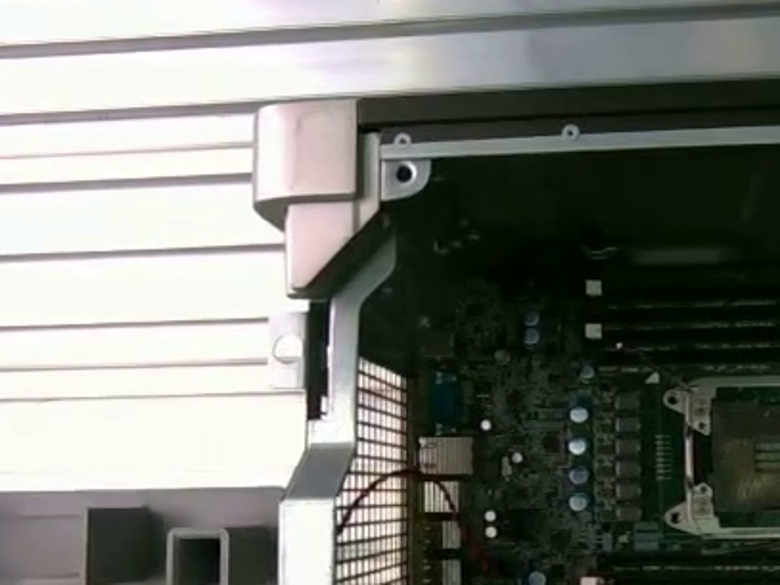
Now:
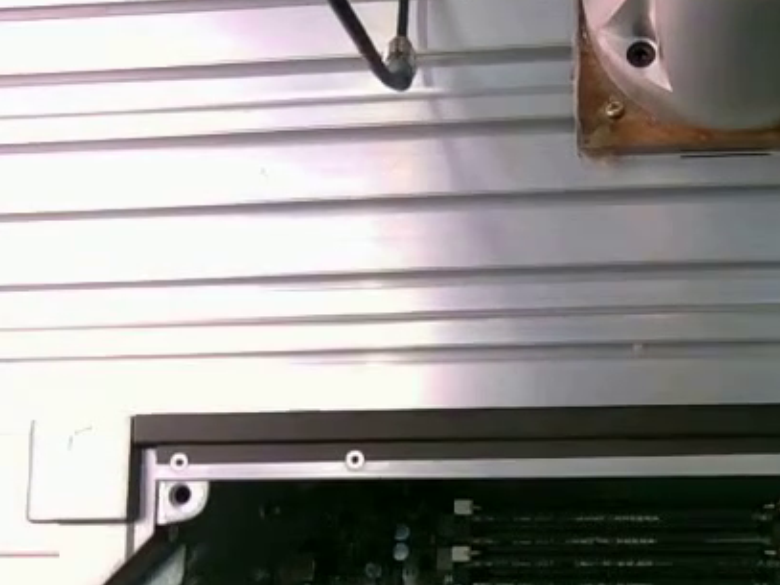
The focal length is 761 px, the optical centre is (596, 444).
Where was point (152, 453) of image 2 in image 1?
[375, 136]
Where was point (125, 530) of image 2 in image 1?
[351, 207]
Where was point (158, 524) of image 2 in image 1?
[382, 201]
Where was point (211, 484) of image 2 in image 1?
[433, 162]
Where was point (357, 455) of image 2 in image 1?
[572, 129]
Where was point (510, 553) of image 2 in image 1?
[634, 337]
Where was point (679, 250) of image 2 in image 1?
out of view
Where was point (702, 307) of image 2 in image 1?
out of view
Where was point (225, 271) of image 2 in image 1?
[339, 89]
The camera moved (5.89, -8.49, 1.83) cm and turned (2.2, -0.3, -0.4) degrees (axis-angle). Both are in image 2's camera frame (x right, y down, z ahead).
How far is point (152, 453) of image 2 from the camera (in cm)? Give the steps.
Match in image 1: (375, 136)
Lens distortion: small
Without the rotation = (375, 136) rotated by (-2.2, 0.3, 0.4) degrees = (385, 168)
Parallax in y = 168 - 453 = -285 px
Pixels from centre = 168 - 444 = -276 px
Depth = (focal length × move down - pixels from centre × move ahead) / parallax = (761 × (-8.49) - (-276) × 1.83) / (-285) = (-6460.89 - (-505.08)) / (-285) = -5955.81 / (-285) = 20.9 cm
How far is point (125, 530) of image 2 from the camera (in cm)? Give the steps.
Match in image 1: (351, 207)
Lens distortion: small
Without the rotation = (351, 207) rotated by (-2.2, 0.3, 0.4) degrees = (360, 237)
Parallax in y = 237 - 530 = -293 px
Pixels from centre = 237 - 444 = -207 px
Depth = (focal length × move down - pixels from centre × move ahead) / parallax = (761 × (-8.49) - (-207) × 1.83) / (-293) = (-6460.89 - (-378.81)) / (-293) = -6082.08 / (-293) = 20.8 cm
